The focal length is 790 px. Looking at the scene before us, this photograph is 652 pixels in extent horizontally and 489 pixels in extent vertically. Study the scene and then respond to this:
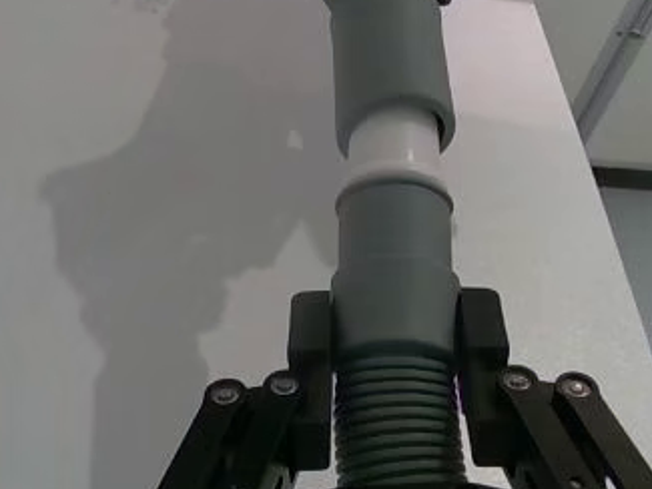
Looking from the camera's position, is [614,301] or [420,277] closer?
[420,277]

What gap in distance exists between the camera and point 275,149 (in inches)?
12.78

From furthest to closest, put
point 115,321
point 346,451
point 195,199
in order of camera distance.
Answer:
point 195,199, point 115,321, point 346,451

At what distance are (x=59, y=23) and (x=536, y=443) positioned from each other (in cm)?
28.6

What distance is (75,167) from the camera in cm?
29.2

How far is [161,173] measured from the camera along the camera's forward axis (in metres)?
0.302

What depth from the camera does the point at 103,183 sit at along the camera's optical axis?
290mm

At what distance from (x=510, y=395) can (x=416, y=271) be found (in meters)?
0.034

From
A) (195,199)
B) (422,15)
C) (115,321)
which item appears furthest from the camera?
(195,199)

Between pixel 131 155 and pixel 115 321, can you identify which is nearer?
pixel 115 321

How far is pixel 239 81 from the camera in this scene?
1.139ft

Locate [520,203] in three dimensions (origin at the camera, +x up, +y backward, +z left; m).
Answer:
(0.017, -0.326, -0.082)

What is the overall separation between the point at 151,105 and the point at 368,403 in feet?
0.662

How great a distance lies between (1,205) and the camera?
0.887ft

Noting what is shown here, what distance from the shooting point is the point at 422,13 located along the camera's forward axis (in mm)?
212

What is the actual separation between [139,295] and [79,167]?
0.062 metres

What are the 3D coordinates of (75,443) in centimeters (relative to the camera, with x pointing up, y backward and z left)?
(-5.4, -21.9, 6.8)

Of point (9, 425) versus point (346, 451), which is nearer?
point (346, 451)

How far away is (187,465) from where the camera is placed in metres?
0.147

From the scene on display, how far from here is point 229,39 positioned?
366 mm

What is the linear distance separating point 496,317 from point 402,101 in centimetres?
6.0

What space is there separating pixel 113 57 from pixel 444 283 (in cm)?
22.1

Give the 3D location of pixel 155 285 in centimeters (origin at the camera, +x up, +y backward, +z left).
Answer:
(-1.4, -26.6, 5.6)
